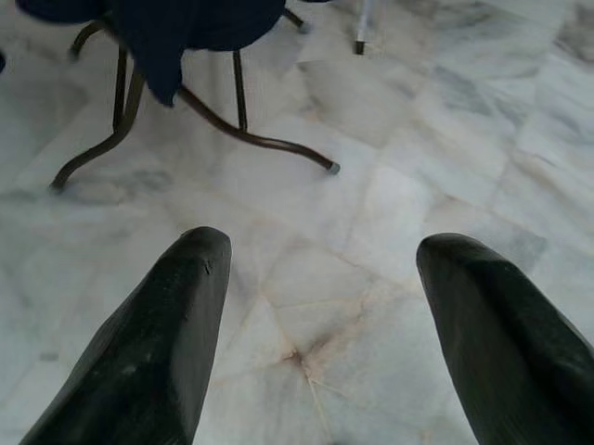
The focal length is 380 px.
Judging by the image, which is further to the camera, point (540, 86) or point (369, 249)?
point (540, 86)

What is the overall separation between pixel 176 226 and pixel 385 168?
48.9 cm

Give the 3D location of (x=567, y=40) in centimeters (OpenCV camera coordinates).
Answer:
(75.1, -51.4, 106.5)

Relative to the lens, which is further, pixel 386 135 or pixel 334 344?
pixel 386 135

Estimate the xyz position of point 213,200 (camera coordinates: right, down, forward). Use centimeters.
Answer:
(-19.6, -4.8, 84.1)

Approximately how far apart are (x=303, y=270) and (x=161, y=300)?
0.721 meters

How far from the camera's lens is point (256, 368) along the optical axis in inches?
27.39

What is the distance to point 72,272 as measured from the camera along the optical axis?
31.48 inches

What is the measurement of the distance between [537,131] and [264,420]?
2.988ft

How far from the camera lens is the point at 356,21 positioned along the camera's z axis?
1.075m

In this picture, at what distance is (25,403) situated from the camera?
67.8 centimetres

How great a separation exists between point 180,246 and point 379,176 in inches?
32.35

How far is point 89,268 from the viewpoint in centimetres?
80.1

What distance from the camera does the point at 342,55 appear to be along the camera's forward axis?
3.337 ft

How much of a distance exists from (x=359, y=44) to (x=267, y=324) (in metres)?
0.767

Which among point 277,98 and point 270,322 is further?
point 277,98

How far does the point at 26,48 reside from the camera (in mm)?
998

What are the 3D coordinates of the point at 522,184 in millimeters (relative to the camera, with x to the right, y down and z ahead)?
(513, -89, 875)

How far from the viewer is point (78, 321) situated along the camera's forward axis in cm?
76.0

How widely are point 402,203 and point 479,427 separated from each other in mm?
804

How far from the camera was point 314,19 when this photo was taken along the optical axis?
107.5 cm
